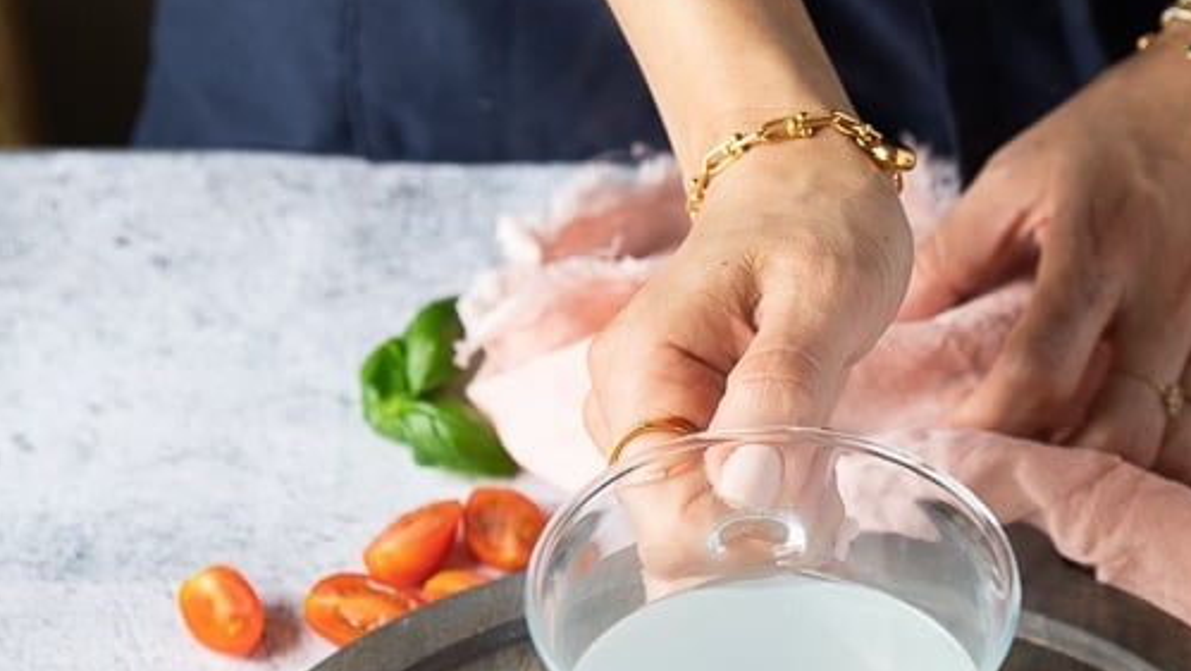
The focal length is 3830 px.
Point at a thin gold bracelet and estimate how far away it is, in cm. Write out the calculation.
Location: (800, 132)
Opposite edges: (698, 165), (915, 151)
Size in pixels = sqrt((915 - 698)^2 + (165 - 151)^2) = 217 px
Actual size: about 5.6 cm
Depth = focal length * actual size / size in pixels = 3830 * 5.6 / 217 = 98.8 cm
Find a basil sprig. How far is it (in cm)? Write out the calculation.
Location: (430, 397)
Opposite edges: (399, 333), (471, 476)
Size in pixels = sqrt((471 - 399)^2 + (476 - 333)^2) = 160 px
Actual size: about 4.7 cm
Depth = focal length * actual size / size in pixels = 3830 * 4.7 / 160 = 112.5 cm
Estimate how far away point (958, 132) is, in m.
1.193
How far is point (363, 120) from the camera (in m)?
1.259
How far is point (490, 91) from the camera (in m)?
1.240
